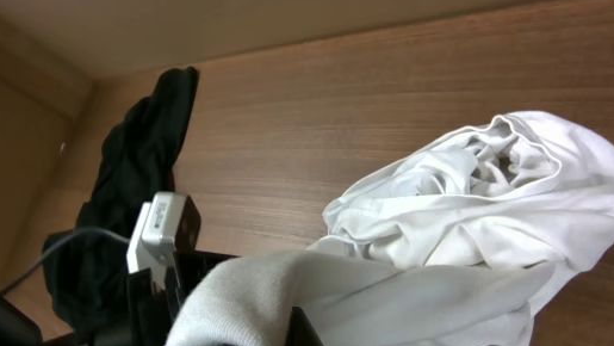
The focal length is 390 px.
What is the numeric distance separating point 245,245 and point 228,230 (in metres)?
0.037

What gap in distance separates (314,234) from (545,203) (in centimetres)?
21.9

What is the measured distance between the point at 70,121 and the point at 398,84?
0.786 metres

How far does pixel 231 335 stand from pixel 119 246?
0.500 m

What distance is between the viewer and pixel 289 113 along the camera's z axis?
1.683ft

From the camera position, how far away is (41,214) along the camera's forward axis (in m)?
0.784

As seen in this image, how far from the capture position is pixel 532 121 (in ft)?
0.947

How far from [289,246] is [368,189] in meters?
0.136

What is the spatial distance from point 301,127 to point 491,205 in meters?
0.269

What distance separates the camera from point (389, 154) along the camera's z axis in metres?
0.411

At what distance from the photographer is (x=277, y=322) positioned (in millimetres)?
79

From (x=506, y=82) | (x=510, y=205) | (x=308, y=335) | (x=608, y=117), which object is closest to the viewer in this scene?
(x=308, y=335)

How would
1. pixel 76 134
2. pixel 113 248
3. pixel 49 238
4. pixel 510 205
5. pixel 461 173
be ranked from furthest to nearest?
pixel 76 134 > pixel 49 238 > pixel 113 248 > pixel 461 173 > pixel 510 205

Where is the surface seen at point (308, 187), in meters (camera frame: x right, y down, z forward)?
(0.001, 0.017, 0.447)

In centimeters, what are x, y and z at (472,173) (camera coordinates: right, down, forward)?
(12.5, 0.1, 30.1)

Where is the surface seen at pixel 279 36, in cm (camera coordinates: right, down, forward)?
(-4.0, -19.6, 55.7)

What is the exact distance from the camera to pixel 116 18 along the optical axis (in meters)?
0.614

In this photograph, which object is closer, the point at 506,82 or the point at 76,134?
the point at 506,82

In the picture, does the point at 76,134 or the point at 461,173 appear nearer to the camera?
the point at 461,173

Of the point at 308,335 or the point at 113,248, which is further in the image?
the point at 113,248

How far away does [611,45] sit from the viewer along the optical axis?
34.6 centimetres

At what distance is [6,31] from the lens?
73.8 centimetres

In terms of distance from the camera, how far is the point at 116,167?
643 millimetres
